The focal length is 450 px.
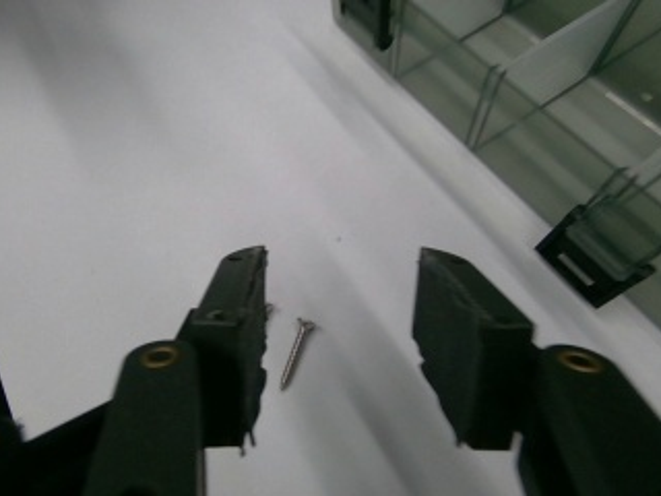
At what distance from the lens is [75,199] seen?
0.18 m

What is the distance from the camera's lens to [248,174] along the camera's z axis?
184mm

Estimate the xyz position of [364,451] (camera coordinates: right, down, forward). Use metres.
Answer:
(0.010, 0.063, 0.139)

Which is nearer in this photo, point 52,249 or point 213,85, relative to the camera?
point 52,249

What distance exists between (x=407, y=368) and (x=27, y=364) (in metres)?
0.14

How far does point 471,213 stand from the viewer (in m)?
0.17

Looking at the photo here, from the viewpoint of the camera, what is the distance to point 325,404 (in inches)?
5.73

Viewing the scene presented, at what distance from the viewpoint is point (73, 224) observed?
7.08 inches

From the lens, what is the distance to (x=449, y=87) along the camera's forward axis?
166 millimetres

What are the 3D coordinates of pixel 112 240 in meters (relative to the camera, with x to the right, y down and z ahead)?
(-0.088, -0.003, 0.175)

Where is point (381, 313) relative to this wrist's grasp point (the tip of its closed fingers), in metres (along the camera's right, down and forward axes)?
(0.017, 0.016, 0.044)

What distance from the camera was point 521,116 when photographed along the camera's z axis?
143mm

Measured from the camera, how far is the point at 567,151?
136 millimetres

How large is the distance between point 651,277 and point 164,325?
0.16 m

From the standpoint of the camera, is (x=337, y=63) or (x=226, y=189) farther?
(x=337, y=63)

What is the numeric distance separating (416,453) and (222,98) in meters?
0.16

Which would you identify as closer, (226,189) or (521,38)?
(226,189)

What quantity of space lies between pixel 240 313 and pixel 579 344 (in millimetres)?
123

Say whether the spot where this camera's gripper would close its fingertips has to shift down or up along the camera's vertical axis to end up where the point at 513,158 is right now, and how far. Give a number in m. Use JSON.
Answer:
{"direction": "up", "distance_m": 0.037}

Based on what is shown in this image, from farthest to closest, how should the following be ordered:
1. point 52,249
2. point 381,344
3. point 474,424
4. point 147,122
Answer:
point 147,122 > point 52,249 > point 381,344 > point 474,424

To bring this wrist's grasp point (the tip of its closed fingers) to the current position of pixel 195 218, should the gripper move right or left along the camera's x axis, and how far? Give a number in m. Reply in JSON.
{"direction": "left", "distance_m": 0.055}

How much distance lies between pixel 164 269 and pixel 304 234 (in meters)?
0.06

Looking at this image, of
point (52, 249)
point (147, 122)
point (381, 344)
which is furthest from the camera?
point (147, 122)

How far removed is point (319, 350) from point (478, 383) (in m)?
0.09

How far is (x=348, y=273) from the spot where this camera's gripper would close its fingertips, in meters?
0.05

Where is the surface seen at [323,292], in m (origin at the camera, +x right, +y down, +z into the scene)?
(-0.003, 0.016, 0.161)

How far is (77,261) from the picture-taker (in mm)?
172
